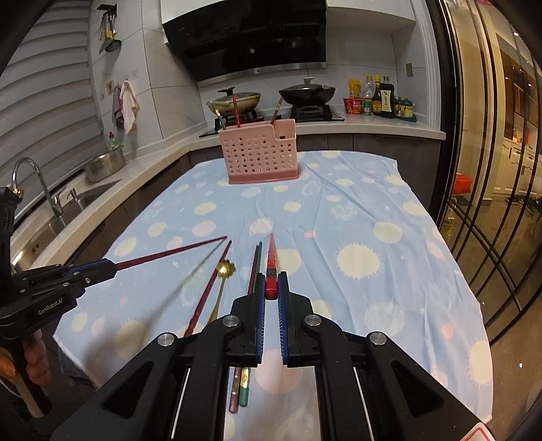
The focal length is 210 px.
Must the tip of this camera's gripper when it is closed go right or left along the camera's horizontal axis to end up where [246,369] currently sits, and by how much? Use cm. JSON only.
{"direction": "left", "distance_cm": 2.7}

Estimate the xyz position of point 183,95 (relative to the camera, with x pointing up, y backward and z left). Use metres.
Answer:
(0.852, -1.073, 0.570)

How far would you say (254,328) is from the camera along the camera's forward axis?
0.230 ft

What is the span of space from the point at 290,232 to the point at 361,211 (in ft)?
0.47

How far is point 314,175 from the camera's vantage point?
52.6cm

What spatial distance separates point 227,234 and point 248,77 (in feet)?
4.40

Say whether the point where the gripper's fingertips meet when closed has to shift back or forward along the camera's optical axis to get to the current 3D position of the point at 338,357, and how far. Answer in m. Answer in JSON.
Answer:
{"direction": "back", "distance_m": 0.078}

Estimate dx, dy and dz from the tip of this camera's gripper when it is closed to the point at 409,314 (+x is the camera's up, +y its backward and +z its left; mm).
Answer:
(-64, -61, -157)

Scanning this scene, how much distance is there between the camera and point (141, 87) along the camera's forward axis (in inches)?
29.58

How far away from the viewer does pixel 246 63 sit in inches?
41.42

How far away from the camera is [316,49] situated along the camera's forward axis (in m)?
0.93

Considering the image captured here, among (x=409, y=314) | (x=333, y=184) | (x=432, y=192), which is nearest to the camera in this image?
(x=409, y=314)

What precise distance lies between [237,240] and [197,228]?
10.2cm

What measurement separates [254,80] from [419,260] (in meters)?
1.47

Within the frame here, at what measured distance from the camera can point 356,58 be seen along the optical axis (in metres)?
1.00

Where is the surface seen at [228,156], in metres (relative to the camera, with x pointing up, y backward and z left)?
(0.181, -0.505, 0.112)

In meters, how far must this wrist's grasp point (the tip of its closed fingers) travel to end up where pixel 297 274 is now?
0.15

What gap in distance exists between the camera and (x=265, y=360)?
0.600 ft

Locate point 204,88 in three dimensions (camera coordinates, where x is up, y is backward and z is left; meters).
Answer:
(1.031, -1.242, 0.496)

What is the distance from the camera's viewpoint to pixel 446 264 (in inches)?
9.21

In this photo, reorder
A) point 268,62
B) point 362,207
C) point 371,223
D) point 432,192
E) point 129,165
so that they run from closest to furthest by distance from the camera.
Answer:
point 371,223, point 362,207, point 129,165, point 432,192, point 268,62

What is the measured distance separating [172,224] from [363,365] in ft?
1.44

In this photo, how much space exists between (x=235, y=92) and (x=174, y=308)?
1481 millimetres

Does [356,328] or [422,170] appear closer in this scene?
[356,328]

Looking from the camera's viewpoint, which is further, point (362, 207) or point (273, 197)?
point (273, 197)

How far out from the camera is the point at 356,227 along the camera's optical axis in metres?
0.33

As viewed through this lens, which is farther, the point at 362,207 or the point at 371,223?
the point at 362,207
